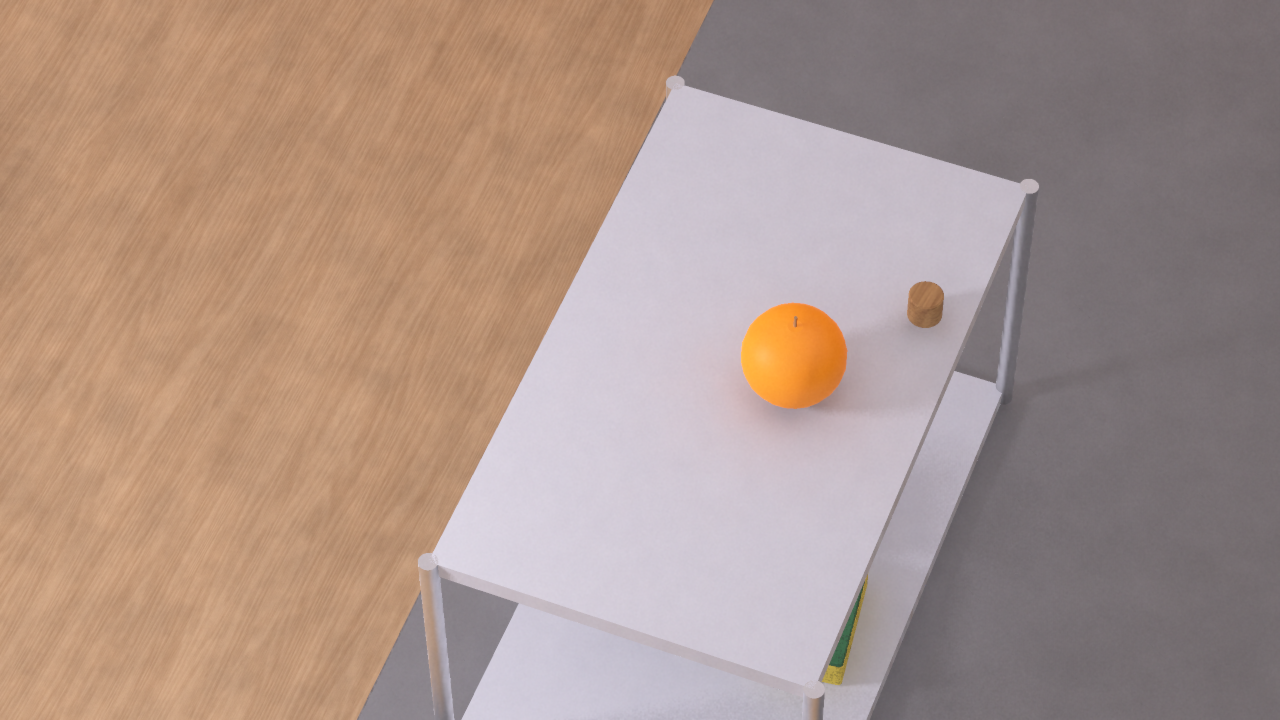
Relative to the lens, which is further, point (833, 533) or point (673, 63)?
point (673, 63)

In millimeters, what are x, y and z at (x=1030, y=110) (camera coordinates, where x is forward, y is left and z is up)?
(3141, -346, 221)

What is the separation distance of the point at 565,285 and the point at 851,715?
1.171 meters

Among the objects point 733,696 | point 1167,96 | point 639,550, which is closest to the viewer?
point 639,550

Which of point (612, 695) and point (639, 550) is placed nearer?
point (639, 550)

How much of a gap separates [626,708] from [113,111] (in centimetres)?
147.5

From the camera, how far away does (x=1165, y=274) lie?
3029 millimetres

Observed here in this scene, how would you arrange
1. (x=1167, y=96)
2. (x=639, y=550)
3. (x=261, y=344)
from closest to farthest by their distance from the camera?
(x=639, y=550) → (x=1167, y=96) → (x=261, y=344)

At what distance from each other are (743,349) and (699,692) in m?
0.326

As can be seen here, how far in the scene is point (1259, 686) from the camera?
278.2cm

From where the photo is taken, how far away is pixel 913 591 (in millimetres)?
2820

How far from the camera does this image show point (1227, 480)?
2.900m

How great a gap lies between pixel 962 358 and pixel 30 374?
121.8cm

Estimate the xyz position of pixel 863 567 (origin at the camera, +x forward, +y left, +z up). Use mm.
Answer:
(2523, -159, -148)

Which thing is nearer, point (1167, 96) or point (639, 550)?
point (639, 550)

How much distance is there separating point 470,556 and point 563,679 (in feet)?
0.896

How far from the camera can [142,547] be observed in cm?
364.1

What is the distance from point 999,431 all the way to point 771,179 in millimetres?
340

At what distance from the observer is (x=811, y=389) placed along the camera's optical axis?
2.563m

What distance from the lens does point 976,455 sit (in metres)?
2.902

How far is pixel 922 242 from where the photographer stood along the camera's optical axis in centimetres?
270.0

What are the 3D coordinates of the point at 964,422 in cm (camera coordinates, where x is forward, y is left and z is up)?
(291.9, -26.7, -5.2)

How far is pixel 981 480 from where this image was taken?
2903 mm
